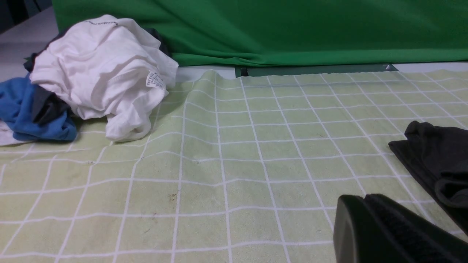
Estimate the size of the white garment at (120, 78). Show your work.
True size: about 16.1 cm
Endpoints: (62, 36), (156, 105)
Size in pixels = sqrt((156 - 62)^2 + (105 - 36)^2) = 117 px
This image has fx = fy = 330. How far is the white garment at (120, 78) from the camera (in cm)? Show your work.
Distance from the camera = focal length * true size / size in pixels = 330 * 16.1 / 117 = 45.4 cm
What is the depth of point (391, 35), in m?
0.64
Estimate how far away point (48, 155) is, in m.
0.38
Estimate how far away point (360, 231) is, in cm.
9.2
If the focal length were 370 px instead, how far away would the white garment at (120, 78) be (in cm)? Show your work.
Distance from the camera = focal length * true size / size in pixels = 370 * 16.1 / 117 = 50.9 cm
